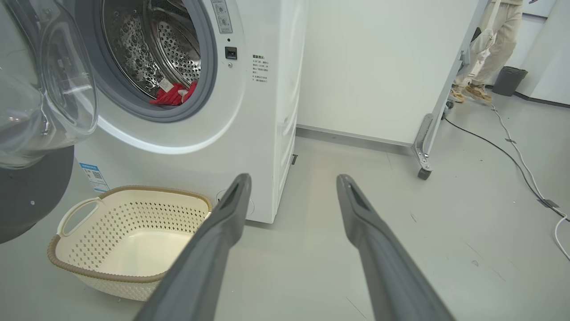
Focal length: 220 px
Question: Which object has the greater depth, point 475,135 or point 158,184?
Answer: Point 475,135

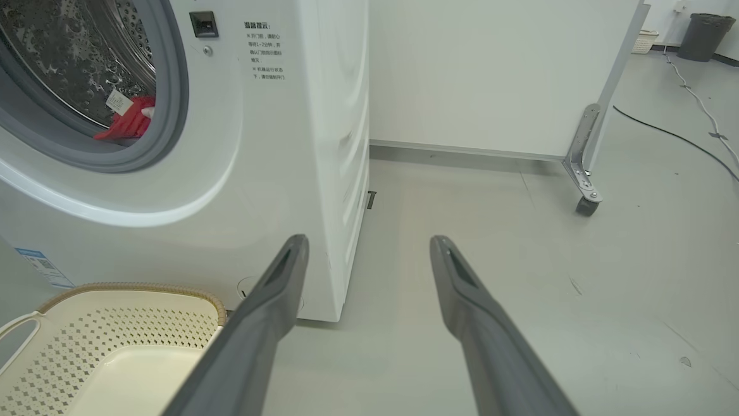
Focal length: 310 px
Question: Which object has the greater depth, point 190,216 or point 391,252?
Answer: Point 391,252

